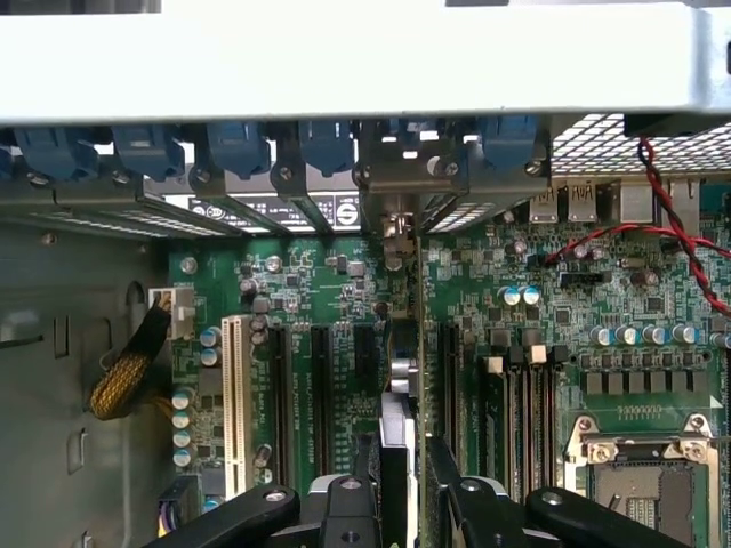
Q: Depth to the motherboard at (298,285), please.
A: Somewhere near 221 millimeters.
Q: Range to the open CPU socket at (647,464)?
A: That's 219 millimeters.
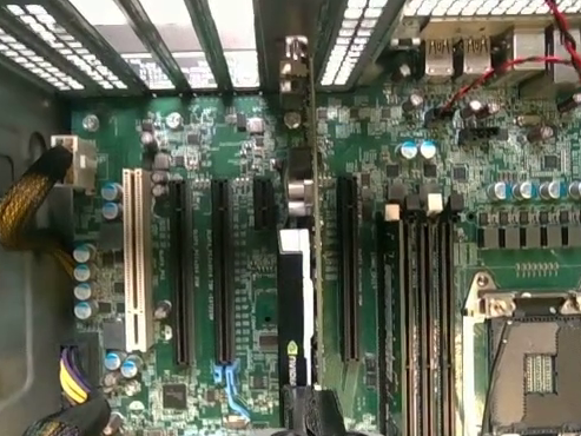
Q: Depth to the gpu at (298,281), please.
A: Somewhere near 158 millimeters.
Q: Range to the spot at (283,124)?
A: That's 232 millimeters.
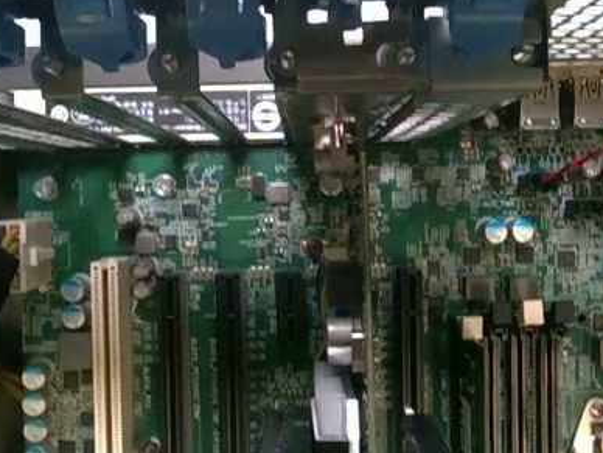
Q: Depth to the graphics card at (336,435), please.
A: Somewhere near 145 millimeters.
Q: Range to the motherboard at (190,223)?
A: That's 216 millimeters.
